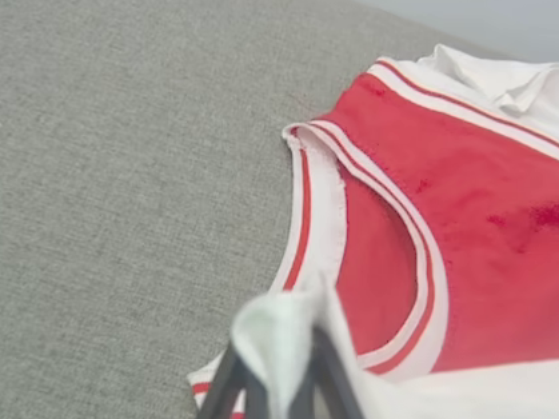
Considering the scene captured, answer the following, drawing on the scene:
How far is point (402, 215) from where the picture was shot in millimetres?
286

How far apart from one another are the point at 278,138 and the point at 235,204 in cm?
5.5

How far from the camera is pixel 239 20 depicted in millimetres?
395

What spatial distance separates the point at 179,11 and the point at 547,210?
0.23 meters

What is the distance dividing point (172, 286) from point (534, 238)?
165 millimetres

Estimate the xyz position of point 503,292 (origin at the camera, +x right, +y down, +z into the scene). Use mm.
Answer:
(94, 34, 267)

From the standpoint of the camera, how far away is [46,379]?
20.4 centimetres

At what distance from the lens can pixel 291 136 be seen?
310 millimetres

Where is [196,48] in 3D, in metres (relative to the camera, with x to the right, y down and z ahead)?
(-0.043, -0.084, 0.357)

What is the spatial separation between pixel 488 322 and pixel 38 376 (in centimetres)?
16.8

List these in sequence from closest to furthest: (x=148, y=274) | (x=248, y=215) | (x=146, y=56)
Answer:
(x=148, y=274) < (x=248, y=215) < (x=146, y=56)

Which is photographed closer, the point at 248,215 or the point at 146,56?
the point at 248,215

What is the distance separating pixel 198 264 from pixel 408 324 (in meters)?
0.08

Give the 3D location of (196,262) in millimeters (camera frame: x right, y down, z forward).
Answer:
(-31, 20, 249)

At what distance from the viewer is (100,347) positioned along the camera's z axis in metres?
0.21

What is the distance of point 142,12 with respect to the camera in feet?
1.22

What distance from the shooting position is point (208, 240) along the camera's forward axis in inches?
10.15

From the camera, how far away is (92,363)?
0.21m

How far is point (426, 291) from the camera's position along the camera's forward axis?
257mm

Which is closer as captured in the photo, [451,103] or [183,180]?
[183,180]

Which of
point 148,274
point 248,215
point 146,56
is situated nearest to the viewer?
point 148,274

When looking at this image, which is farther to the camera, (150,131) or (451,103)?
(451,103)

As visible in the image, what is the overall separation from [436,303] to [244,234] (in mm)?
81
